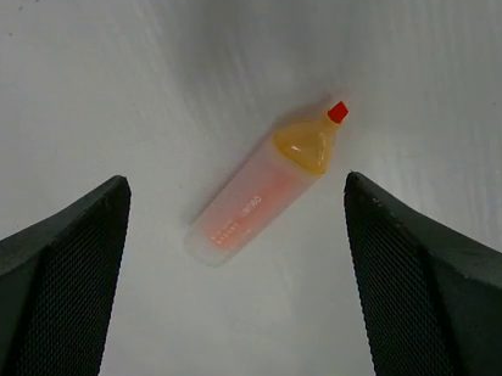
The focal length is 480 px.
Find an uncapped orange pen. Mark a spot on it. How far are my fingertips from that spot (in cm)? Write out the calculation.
Where the fingertips would meet: pixel (234, 182), depth: about 14.9 cm
Uncapped orange pen: pixel (263, 186), depth: about 18.9 cm
Forward = object depth - fingertip depth = 18.9 - 14.9 = 4.0 cm
Right of the fingertips: about 1.1 cm
Down from the fingertips: about 0.7 cm
Straight-line distance = sqrt(forward^2 + right^2 + down^2) = sqrt(4.0^2 + 1.1^2 + 0.7^2) = 4.2 cm
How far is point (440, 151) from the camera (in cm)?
16.8
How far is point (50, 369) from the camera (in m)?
0.088
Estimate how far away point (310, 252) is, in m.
0.214
